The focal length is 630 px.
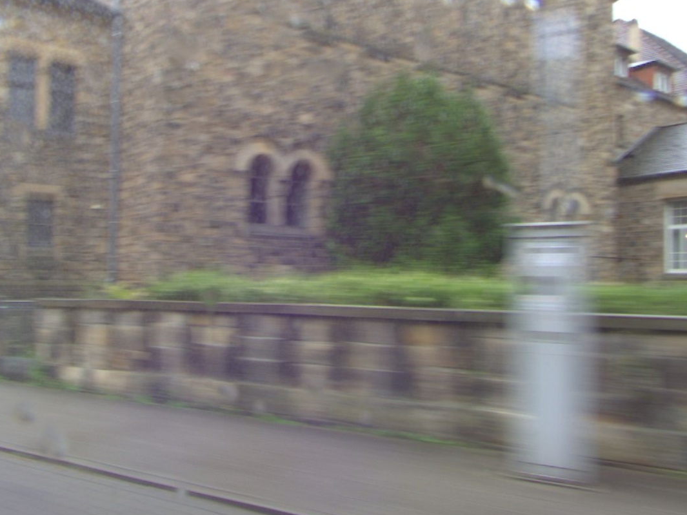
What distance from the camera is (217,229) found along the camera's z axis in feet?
40.8

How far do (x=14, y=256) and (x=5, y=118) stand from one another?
8.69 feet

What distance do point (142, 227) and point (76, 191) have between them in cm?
192

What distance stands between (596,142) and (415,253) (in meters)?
11.6

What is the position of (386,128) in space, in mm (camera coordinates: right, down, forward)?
(823, -2454, 12723)

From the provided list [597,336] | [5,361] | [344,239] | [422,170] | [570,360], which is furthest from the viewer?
[344,239]

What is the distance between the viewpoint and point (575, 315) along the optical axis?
4.53 m

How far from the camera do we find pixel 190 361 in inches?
267

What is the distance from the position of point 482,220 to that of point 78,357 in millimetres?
8531

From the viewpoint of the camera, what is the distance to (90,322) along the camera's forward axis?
7.35 meters

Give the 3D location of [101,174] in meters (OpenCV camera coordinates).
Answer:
(-5.24, -1.72, 13.27)

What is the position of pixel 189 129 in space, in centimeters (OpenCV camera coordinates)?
(-299, -240, 1207)

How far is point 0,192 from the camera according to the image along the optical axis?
39.1 ft

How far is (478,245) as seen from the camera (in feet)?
42.5

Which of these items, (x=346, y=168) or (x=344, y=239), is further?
(x=344, y=239)

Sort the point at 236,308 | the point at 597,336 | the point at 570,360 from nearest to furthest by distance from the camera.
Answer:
the point at 570,360, the point at 597,336, the point at 236,308

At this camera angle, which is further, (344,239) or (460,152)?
(344,239)

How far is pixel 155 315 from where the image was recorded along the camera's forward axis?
698cm

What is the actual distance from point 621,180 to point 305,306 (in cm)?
2165

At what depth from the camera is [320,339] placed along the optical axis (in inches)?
237

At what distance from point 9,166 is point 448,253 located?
876cm

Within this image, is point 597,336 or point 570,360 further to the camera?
point 597,336

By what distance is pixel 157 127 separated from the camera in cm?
1171
